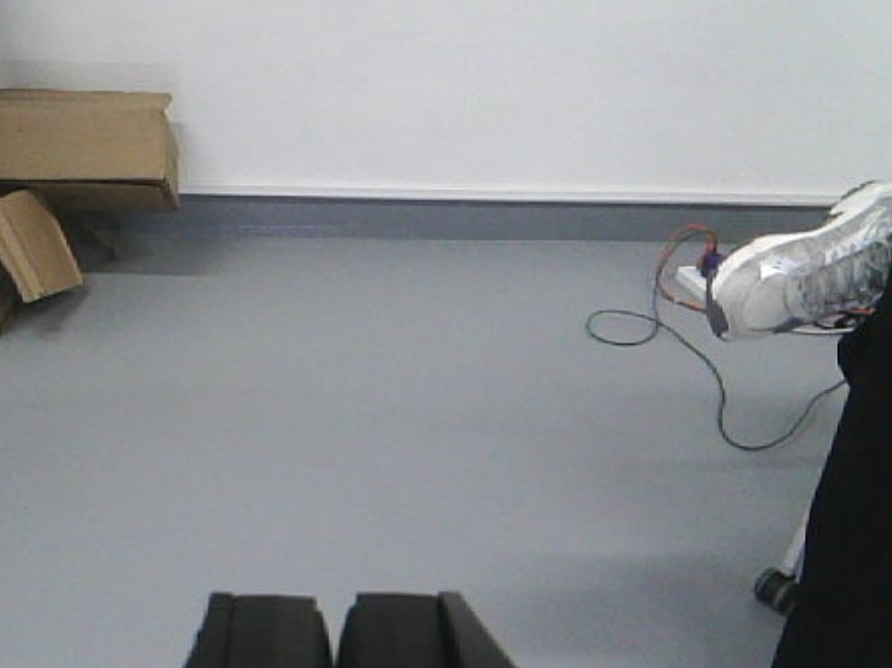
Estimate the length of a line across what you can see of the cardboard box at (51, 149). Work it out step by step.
Real span ≈ 25.3 cm
Endpoints: (50, 199), (53, 91)
Span in pixels = √((53 − 50)² + (199 − 91)²) = 108 px
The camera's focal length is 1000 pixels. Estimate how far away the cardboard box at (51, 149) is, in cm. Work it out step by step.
Distance from the camera = focal length × real span ÷ span in pixels = 1000 × 25.3 ÷ 108 = 234.3 cm
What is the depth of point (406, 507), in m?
1.63
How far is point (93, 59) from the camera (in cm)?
233.2
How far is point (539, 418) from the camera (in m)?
1.87
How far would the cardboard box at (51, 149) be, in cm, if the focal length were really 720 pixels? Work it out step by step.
Distance from the camera = focal length × real span ÷ span in pixels = 720 × 25.3 ÷ 108 = 168.7 cm
